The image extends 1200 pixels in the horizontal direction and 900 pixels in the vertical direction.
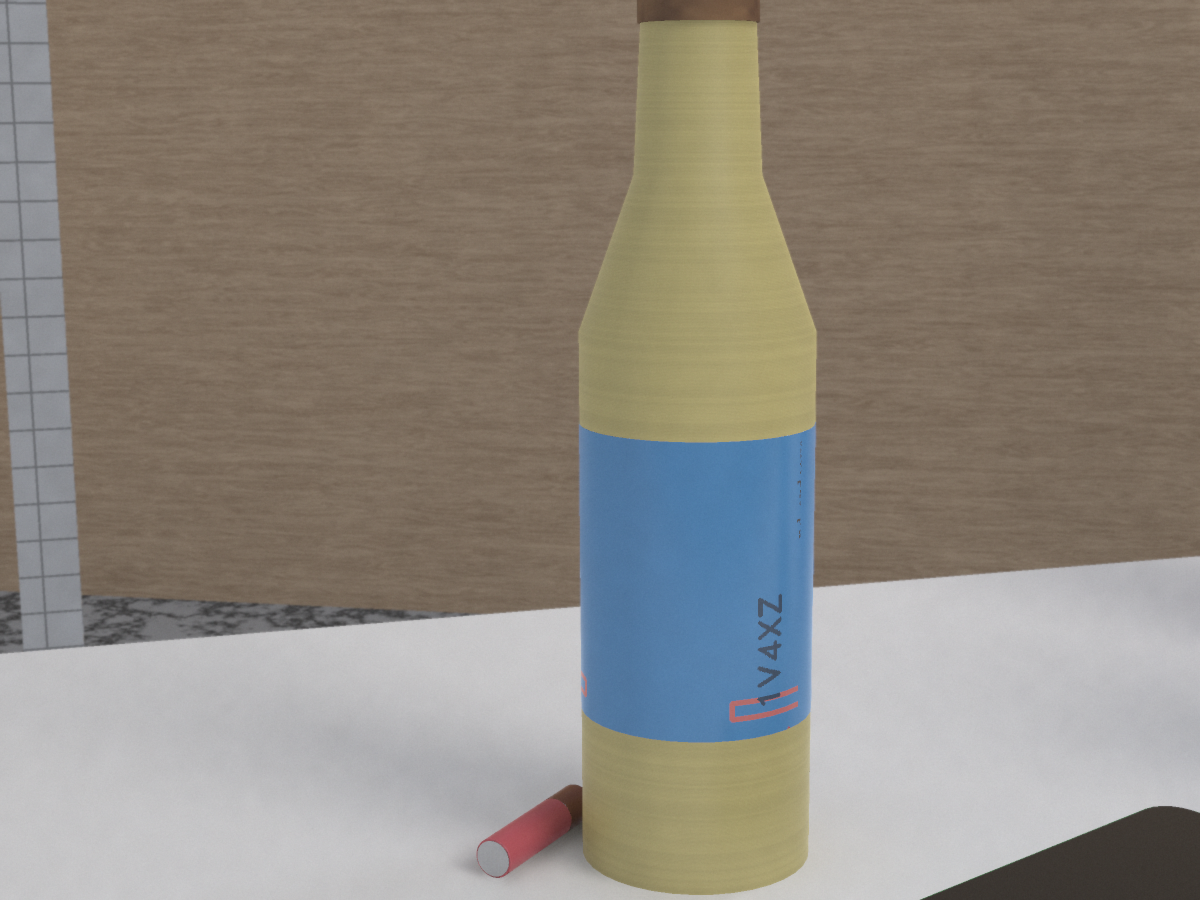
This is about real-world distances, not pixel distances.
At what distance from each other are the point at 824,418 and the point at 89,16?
1609mm

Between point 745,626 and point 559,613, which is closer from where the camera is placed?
point 745,626

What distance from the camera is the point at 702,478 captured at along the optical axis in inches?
17.29

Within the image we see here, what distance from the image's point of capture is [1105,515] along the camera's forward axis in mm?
3338

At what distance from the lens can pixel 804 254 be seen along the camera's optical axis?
3357 mm

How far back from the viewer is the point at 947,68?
3250 millimetres

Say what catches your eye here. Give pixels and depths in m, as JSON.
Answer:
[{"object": "battery", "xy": [531, 832], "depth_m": 0.477}]

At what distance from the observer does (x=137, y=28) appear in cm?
352.4

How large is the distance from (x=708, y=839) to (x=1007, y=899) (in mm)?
73

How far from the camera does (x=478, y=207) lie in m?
3.459

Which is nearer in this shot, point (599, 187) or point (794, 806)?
point (794, 806)

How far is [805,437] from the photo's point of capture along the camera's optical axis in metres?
0.453

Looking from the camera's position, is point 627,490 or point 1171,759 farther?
point 1171,759

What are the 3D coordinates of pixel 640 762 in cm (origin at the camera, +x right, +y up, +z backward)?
(1.0, -7.8, -45.6)

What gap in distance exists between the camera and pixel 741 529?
443 mm

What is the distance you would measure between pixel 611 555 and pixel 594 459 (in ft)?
0.079

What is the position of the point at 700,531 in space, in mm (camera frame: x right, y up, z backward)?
(24, -20, -441)

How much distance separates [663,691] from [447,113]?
3081 millimetres
